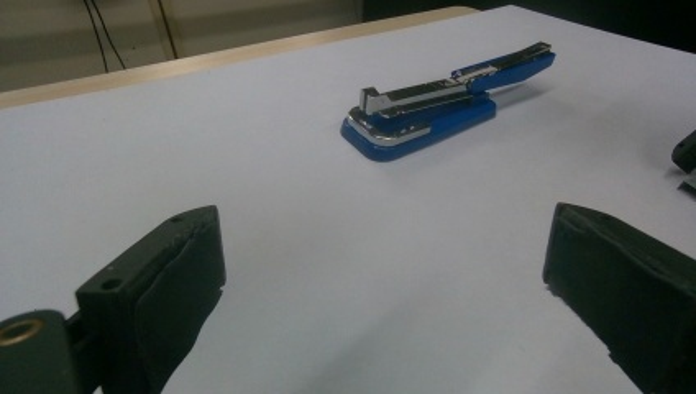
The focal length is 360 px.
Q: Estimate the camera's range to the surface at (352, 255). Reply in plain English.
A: Looks like 0.193 metres.
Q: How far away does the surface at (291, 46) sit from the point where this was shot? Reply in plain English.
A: I'd estimate 0.477 metres.
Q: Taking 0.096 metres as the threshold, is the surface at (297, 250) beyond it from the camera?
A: yep
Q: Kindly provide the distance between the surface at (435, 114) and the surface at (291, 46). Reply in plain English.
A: approx 0.280 metres
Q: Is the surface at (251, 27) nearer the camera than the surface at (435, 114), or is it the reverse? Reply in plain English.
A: The surface at (435, 114) is closest.
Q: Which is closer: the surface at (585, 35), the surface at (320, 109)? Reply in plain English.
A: It looks like the surface at (320, 109) is nearer.
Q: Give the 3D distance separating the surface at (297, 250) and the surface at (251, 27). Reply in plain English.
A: Best guess: 1.502 metres.
